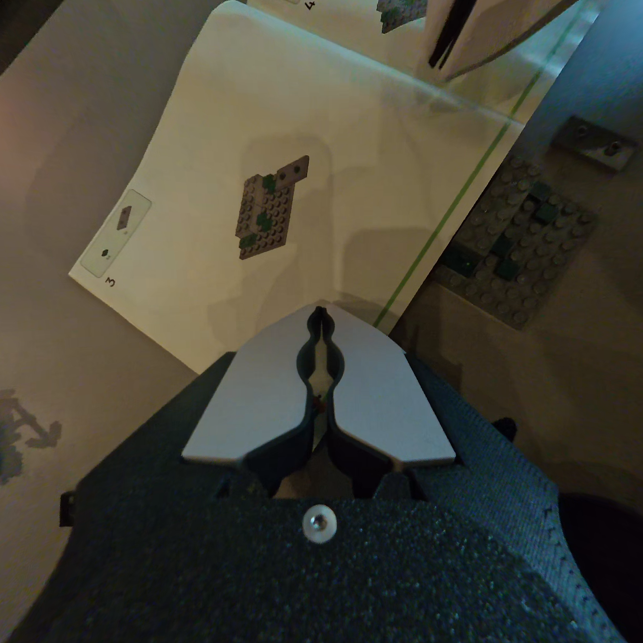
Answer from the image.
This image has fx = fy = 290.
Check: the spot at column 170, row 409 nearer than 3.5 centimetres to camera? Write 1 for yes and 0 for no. 0
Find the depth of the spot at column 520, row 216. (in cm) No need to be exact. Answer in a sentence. In camera coordinates, the spot at column 520, row 216 has a depth of 14 centimetres.
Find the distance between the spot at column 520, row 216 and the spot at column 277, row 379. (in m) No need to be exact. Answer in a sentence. Taking depth into account, the spot at column 520, row 216 and the spot at column 277, row 379 are 0.14 metres apart.
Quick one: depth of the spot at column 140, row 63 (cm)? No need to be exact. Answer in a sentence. Looking through the camera, the spot at column 140, row 63 is about 19 centimetres away.
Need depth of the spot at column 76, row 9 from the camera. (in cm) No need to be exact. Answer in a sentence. The distance from the camera to the spot at column 76, row 9 is 20 centimetres.
